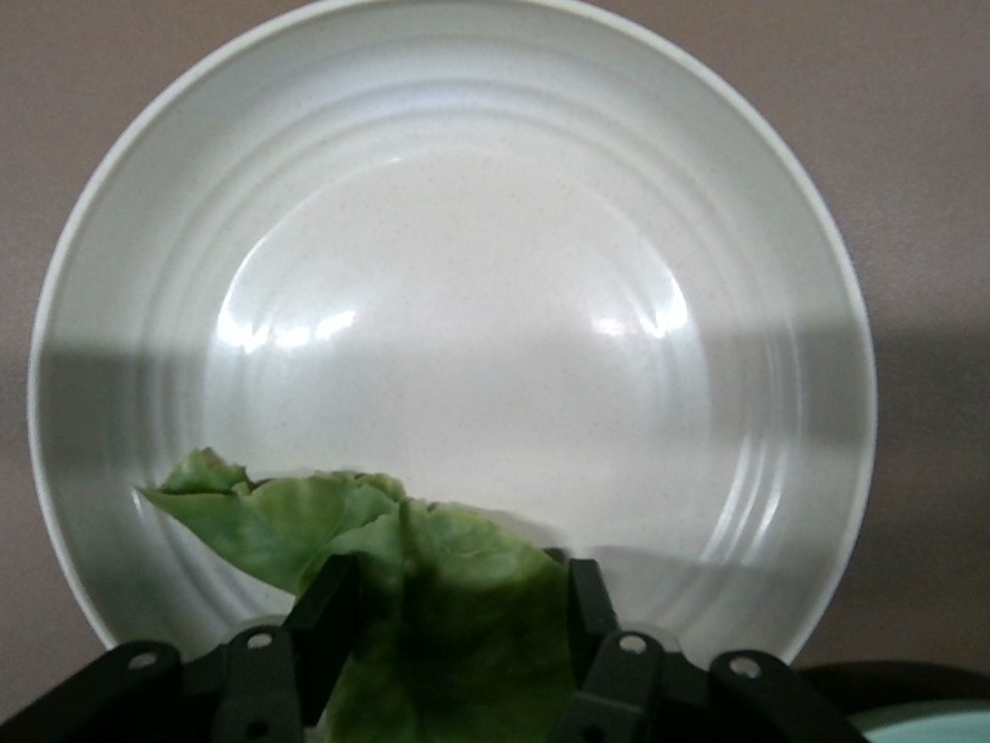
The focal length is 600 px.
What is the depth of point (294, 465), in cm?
16.1
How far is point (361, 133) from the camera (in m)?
0.152
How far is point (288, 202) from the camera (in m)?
0.155
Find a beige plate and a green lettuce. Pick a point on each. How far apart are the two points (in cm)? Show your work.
Beige plate: at (466, 280), depth ≈ 15.9 cm
Green lettuce: at (418, 575), depth ≈ 14.9 cm
Offset across the image ≈ 7.6 cm
Depth offset = 15.9 - 14.9 = 1.0 cm
Straight-line distance = √(offset across the image² + depth offset²) = √(7.6² + 1.0²) = 7.7 cm
